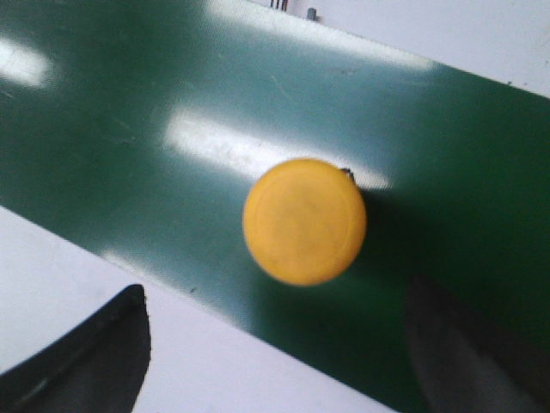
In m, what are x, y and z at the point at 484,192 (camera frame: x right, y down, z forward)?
(0.092, -0.002, 0.185)

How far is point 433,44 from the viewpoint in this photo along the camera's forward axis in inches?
10.15

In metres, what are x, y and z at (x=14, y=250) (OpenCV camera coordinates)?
(-0.190, 0.040, 0.314)

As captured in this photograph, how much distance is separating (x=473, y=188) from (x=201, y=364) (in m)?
0.204

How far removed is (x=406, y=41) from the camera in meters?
0.261

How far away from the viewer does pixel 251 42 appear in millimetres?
208

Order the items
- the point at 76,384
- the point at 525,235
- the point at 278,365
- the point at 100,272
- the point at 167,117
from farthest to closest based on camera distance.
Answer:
the point at 100,272 → the point at 278,365 → the point at 167,117 → the point at 525,235 → the point at 76,384

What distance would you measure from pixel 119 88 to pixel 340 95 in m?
0.115

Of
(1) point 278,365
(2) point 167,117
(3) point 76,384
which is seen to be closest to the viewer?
(3) point 76,384

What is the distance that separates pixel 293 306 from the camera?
0.201 m

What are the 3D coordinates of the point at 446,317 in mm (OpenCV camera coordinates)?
(37, 25, 90)

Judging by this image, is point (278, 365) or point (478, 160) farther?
point (278, 365)

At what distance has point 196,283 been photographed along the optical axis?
21.1 centimetres

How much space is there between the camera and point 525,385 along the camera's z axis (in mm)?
66

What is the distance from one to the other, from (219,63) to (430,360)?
6.53 inches

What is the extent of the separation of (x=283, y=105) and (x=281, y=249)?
0.100 metres

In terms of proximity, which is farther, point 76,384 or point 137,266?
point 137,266

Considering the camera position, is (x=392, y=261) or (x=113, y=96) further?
(x=113, y=96)

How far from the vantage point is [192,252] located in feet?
0.693

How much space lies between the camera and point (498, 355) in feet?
0.247

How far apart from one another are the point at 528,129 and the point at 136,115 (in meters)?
0.184

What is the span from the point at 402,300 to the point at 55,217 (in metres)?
0.181

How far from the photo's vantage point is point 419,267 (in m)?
0.190
